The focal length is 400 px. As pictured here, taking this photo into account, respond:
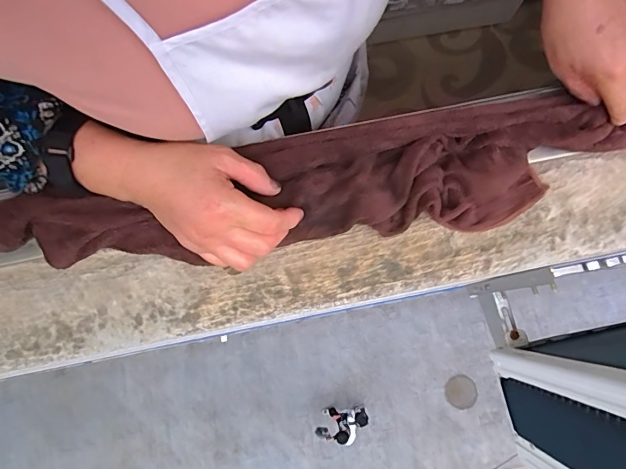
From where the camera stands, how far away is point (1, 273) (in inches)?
15.55

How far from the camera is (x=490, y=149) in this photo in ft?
1.20

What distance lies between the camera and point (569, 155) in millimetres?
392

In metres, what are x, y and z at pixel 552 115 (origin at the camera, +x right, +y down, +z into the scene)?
(0.220, -0.109, 0.363)

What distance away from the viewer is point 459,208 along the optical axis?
0.37 m

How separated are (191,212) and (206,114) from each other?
0.265 ft

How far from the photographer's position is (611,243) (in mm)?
382

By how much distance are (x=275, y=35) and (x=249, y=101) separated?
0.183ft

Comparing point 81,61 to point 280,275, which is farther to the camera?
point 280,275

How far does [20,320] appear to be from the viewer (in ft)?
1.28

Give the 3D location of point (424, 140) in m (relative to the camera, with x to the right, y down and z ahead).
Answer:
(0.101, -0.086, 0.360)

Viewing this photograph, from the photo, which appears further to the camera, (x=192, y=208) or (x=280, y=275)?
(x=280, y=275)

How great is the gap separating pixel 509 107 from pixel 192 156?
11.22 inches

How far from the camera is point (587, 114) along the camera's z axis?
36.5 centimetres

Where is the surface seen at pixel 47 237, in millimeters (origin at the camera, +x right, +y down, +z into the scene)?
(-238, 3, 364)

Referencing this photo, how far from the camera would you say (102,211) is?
35.9 cm

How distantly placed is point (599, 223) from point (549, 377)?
0.45m

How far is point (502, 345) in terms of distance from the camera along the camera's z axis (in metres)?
0.93

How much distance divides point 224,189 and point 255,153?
71 millimetres

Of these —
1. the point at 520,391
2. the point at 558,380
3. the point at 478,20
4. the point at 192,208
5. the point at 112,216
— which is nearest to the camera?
the point at 192,208

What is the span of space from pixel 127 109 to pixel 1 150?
125 millimetres

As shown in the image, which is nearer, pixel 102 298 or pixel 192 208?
pixel 192 208

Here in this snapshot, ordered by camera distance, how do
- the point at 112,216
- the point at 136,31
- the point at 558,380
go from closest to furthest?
the point at 136,31 < the point at 112,216 < the point at 558,380
